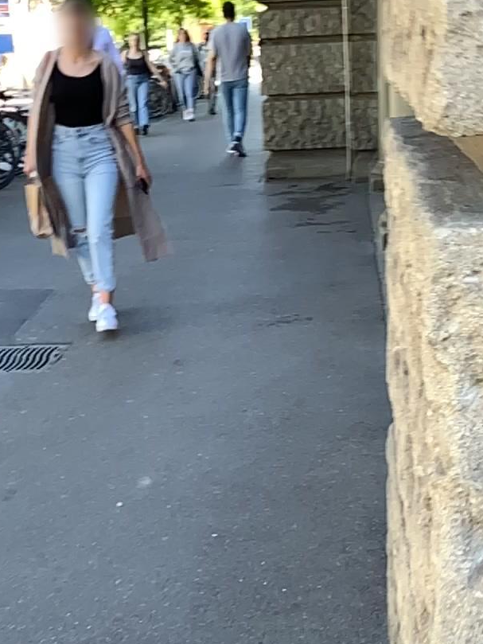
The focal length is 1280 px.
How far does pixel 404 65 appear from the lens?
125cm

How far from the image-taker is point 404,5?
1252 millimetres

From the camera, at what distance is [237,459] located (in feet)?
14.2

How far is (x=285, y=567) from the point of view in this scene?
3420 mm

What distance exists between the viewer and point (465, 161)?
3.72 feet

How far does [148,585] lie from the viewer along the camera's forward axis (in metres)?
3.36

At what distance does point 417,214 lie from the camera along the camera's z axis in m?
1.14
